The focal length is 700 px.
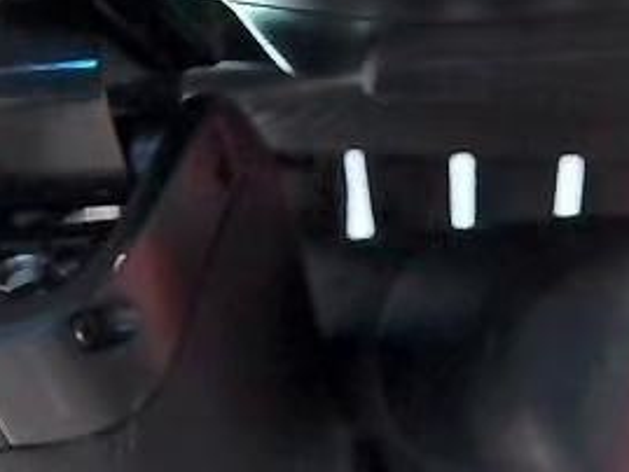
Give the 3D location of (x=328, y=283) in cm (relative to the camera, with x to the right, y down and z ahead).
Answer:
(0.2, 0.6, 9.3)

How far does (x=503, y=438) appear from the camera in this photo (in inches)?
2.66

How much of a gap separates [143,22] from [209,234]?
0.02m

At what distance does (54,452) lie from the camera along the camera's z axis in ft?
0.20

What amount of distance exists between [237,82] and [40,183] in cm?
1.9

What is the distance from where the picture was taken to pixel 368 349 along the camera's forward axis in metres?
0.09

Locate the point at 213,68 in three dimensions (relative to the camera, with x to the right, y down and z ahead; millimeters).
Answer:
(-9, -15, 71)

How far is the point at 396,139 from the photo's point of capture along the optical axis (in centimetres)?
7.8

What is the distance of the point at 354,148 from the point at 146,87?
0.076 feet

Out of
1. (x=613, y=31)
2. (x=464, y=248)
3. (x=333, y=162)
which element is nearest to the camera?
(x=613, y=31)

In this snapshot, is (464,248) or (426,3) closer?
(426,3)

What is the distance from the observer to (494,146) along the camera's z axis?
0.08 meters

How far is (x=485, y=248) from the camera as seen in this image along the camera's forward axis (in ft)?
0.26

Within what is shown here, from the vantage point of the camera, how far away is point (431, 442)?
0.08 metres

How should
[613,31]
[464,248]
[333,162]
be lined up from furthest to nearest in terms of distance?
[333,162] > [464,248] > [613,31]

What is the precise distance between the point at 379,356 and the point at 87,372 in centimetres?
3.6

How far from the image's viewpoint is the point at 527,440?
6.6 centimetres

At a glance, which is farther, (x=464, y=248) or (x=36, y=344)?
(x=464, y=248)

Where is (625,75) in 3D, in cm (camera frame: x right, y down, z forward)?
(2.6, -1.3, 5.9)

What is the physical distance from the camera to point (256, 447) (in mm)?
69

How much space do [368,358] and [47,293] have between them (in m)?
0.04

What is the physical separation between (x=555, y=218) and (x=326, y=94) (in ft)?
0.10
